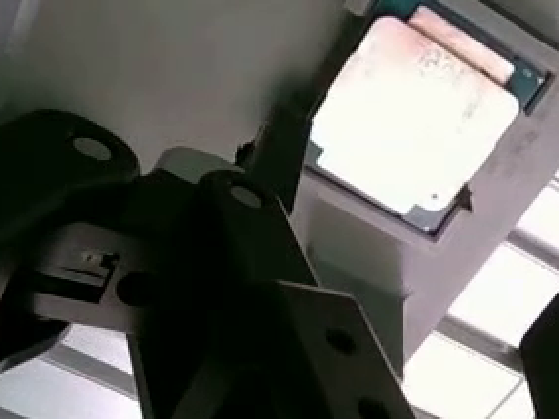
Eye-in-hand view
(1) How far is it from the cpu seen at [411, 113] over to the surface at [168, 64]? Reply in plain English.
Solution: Measured in 3D, the distance from the cpu seen at [411, 113] to the surface at [168, 64] is 6.6 cm.
(2) When you look at this photo, can you tell me which of the two, the cpu seen at [411, 113] or the surface at [107, 291], is positioned farther away from the camera that took it? Reply in plain English.
Solution: From the camera's viewpoint, the farther of the cpu seen at [411, 113] and the surface at [107, 291] is the cpu seen at [411, 113].
(3) Which one is farther, camera-wise: the surface at [236, 101] or the surface at [552, 382]? Reply in plain English.
Solution: When the surface at [236, 101] and the surface at [552, 382] are compared by camera distance, the farther is the surface at [236, 101].
(4) What distance is the surface at [469, 97] from the camera at? Reply in plain English.
Solution: The camera sees the surface at [469, 97] at a depth of 19.1 cm.
(5) Measure how far the surface at [107, 291] and the surface at [546, 202] are from each other. Reply in plain English.
Solution: The surface at [107, 291] and the surface at [546, 202] sit about 15.7 cm from each other.
